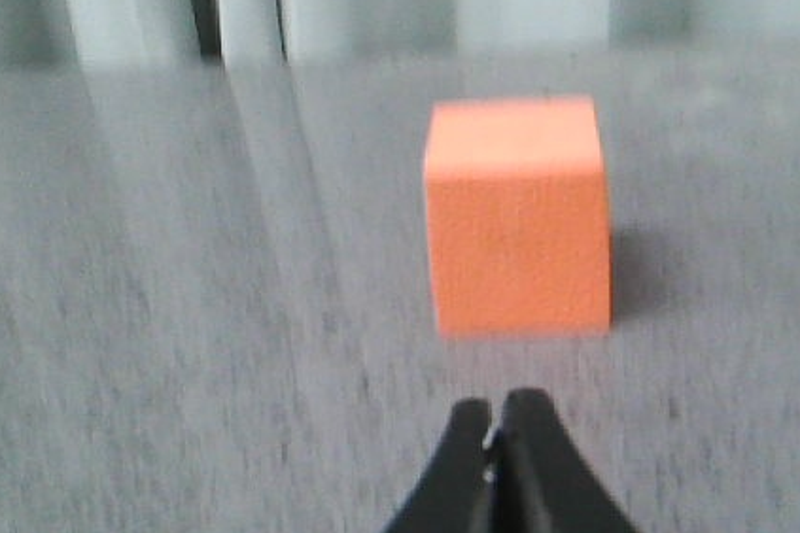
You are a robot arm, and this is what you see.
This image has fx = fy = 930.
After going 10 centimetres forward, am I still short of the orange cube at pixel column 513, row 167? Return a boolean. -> True
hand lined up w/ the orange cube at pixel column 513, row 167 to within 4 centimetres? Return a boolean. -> True
